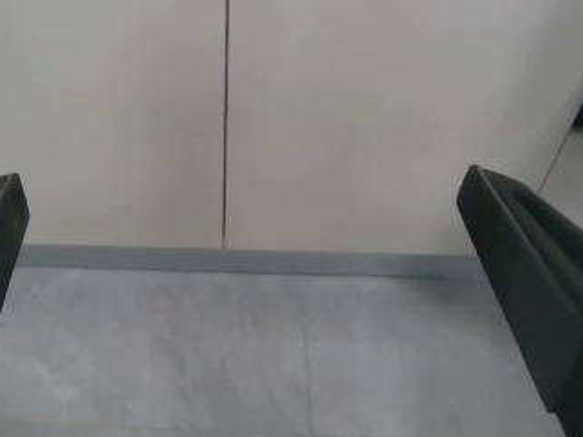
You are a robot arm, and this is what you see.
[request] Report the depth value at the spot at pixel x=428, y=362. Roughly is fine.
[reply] 90 centimeters.
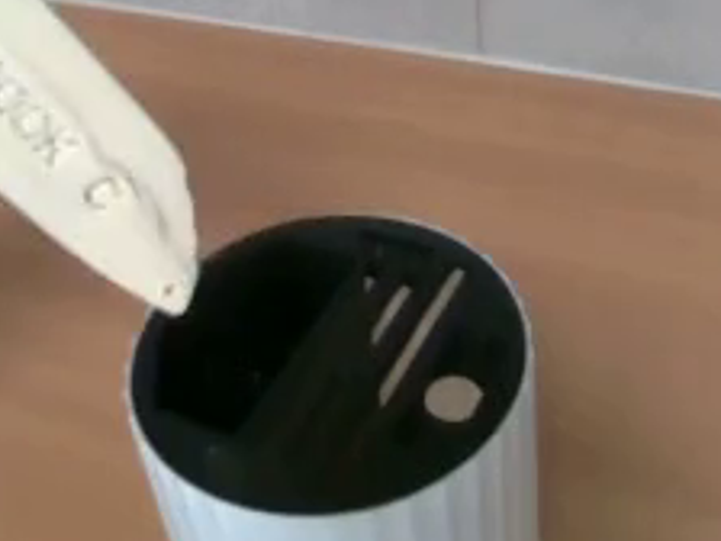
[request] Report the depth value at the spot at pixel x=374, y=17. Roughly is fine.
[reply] 86 centimeters.
